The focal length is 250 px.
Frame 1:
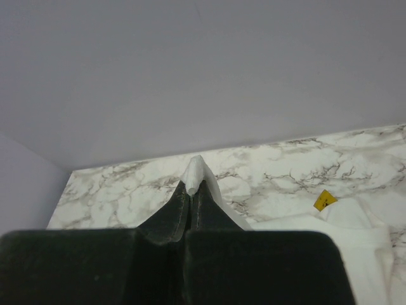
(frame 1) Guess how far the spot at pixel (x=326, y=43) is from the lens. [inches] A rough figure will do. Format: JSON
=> {"value_in": 15}
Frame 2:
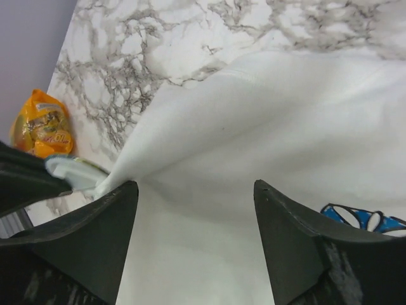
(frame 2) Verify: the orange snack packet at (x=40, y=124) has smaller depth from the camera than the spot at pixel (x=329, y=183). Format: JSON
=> {"value": false}
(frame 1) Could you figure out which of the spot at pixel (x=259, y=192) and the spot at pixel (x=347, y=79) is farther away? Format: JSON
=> {"value": "spot at pixel (x=259, y=192)"}
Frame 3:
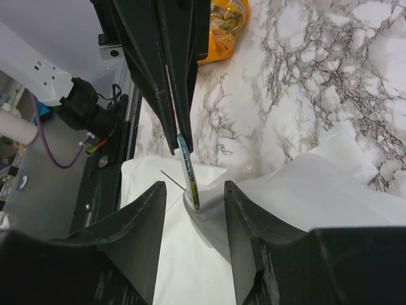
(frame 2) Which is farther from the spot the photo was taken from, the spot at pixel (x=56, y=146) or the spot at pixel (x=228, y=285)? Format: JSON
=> {"value": "spot at pixel (x=56, y=146)"}
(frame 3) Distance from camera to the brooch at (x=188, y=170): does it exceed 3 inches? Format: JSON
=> {"value": true}
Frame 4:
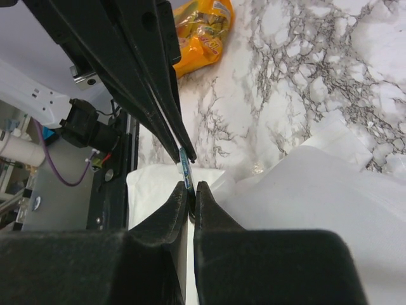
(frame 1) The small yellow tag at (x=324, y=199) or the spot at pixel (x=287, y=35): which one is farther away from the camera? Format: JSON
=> {"value": "small yellow tag at (x=324, y=199)"}
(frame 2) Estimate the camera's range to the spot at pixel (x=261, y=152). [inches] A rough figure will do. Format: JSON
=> {"value_in": 10}
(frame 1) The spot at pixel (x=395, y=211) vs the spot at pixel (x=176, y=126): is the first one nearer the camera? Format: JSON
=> {"value": true}
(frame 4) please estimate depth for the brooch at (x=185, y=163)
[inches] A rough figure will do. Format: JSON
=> {"value_in": 6}
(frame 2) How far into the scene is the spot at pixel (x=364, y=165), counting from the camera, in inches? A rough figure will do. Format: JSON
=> {"value_in": 8}
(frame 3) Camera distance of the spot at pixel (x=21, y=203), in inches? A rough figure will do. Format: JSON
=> {"value_in": 27}
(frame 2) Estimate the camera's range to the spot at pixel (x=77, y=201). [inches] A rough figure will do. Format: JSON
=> {"value_in": 19}
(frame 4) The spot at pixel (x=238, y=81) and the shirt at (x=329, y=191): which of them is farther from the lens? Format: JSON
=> {"value": "spot at pixel (x=238, y=81)"}
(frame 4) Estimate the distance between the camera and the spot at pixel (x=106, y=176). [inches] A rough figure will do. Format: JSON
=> {"value_in": 22}
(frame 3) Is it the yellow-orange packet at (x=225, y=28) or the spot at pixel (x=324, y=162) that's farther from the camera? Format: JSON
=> {"value": "yellow-orange packet at (x=225, y=28)"}
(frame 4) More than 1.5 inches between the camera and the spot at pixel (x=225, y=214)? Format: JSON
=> {"value": true}
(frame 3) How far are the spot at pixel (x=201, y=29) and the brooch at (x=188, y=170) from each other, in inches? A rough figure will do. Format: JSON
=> {"value_in": 4}
